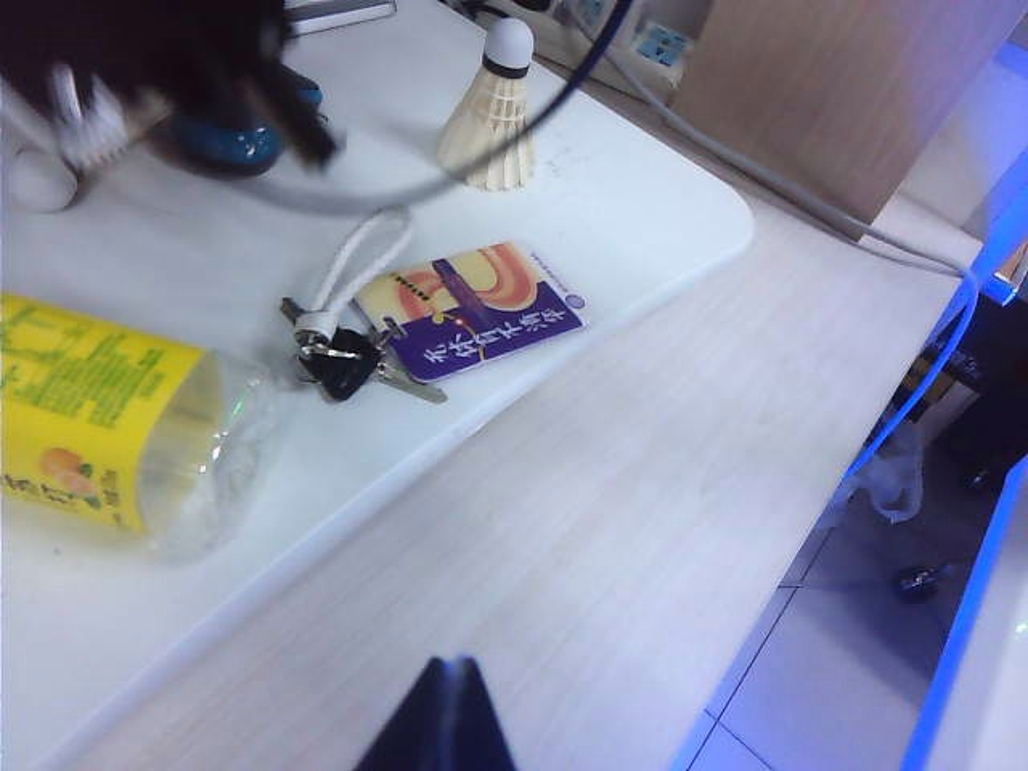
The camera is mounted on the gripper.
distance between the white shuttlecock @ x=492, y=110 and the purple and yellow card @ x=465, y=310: 4.9 in
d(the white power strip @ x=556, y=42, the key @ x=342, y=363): 19.3 in
